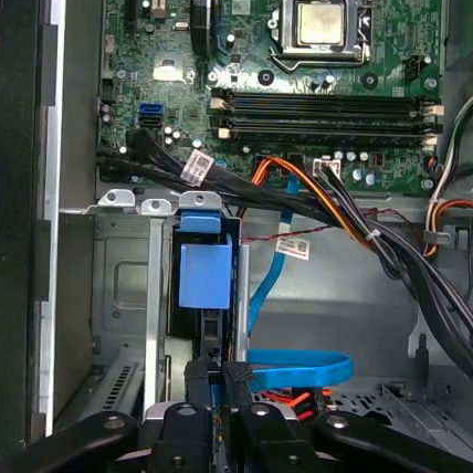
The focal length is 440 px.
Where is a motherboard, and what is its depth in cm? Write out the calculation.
Location: (294, 52)
Edge pixels: (103, 59), (439, 69)
Size in pixels = √((439 - 103)² + (69 - 59)²) = 336 px
Real size ≈ 24.7 cm
Depth = focal length · real size / size in pixels = 440 · 24.7 / 336 = 32.3 cm
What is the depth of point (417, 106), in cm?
30.6
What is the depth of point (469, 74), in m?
0.324
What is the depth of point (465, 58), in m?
0.303
